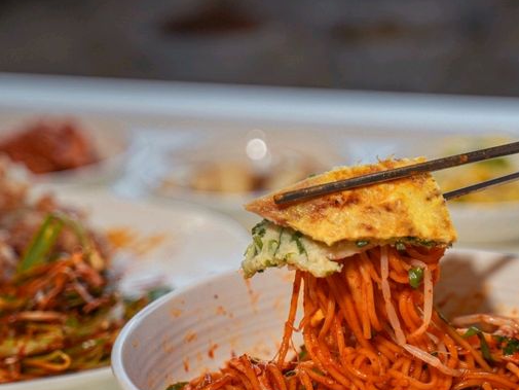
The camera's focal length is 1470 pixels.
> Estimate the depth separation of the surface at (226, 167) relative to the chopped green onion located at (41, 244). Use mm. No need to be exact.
About 208 mm.
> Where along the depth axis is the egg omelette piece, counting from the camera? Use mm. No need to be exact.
About 484 mm.
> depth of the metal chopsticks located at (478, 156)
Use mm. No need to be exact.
About 496 mm.
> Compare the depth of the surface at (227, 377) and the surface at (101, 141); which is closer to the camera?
The surface at (227, 377).
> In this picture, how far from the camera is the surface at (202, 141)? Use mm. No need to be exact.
About 922 mm.
